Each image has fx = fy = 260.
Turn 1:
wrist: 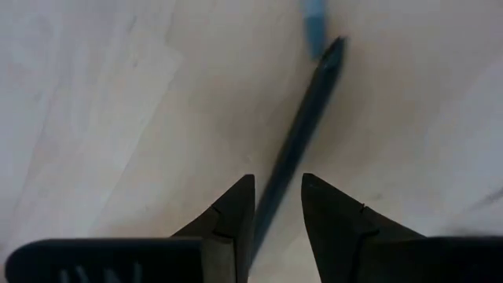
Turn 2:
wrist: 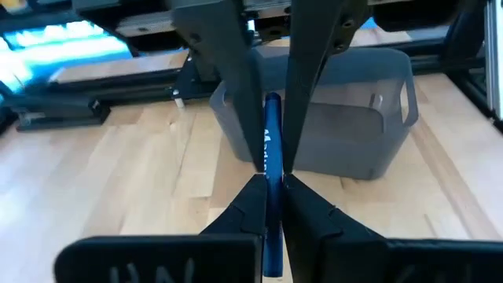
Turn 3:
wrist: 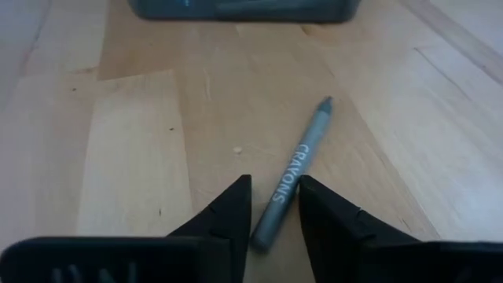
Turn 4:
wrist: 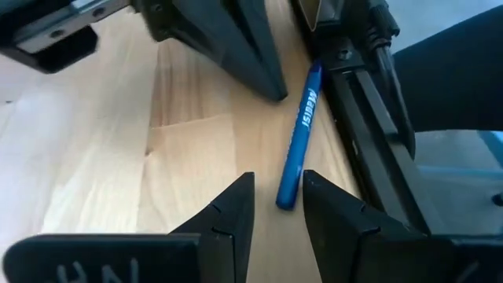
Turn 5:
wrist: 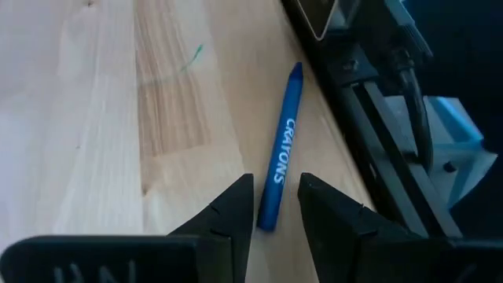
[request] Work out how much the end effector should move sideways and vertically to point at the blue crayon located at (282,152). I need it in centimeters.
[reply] right by 0.3 cm; up by 1.2 cm
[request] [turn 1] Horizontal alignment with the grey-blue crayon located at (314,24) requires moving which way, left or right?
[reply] right
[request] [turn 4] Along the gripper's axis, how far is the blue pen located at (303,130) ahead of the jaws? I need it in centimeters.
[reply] 1.4 cm
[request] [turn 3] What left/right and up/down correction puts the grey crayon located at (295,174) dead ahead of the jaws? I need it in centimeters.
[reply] right by 0.7 cm; up by 1.0 cm
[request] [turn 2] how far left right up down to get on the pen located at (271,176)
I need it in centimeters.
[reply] left by 0.3 cm; up by 0.7 cm
